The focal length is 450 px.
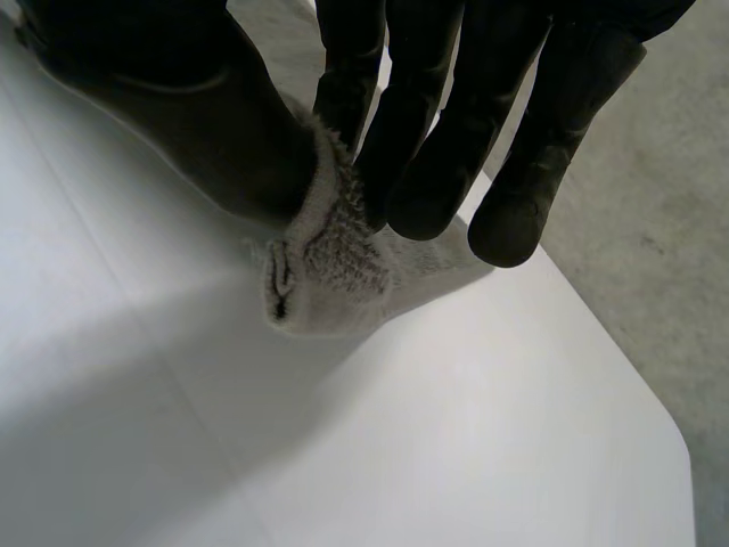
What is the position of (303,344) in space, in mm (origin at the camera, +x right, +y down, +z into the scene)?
(-31, 41, 244)

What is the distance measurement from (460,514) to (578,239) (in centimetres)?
45.2

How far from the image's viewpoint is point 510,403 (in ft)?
1.11

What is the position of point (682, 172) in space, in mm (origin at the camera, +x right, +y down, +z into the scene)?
(372, -112, 513)

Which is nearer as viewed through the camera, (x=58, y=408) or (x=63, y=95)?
(x=58, y=408)

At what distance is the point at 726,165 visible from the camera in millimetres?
490

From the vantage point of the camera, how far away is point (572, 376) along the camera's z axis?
440mm

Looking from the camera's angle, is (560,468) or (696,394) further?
(696,394)

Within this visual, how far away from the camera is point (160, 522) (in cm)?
15.7

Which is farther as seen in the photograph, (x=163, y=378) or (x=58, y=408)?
(x=163, y=378)

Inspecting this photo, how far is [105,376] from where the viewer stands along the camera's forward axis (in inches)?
6.73

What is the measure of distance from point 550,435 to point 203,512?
28.3cm

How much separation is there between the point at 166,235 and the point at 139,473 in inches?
4.41

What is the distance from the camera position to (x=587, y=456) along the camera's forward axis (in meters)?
0.37

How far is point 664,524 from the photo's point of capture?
40.0cm

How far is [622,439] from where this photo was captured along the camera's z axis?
0.44 metres

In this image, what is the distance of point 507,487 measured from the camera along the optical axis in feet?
0.94

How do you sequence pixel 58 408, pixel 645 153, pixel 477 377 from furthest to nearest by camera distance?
1. pixel 645 153
2. pixel 477 377
3. pixel 58 408

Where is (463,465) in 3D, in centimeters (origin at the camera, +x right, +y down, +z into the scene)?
(6.2, 11.9, 27.1)

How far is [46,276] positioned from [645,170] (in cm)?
59.9

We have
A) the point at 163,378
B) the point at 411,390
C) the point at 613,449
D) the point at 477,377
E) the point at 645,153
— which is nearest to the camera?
the point at 163,378

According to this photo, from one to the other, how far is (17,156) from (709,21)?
0.62 metres

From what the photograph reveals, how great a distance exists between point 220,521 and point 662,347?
0.59 m
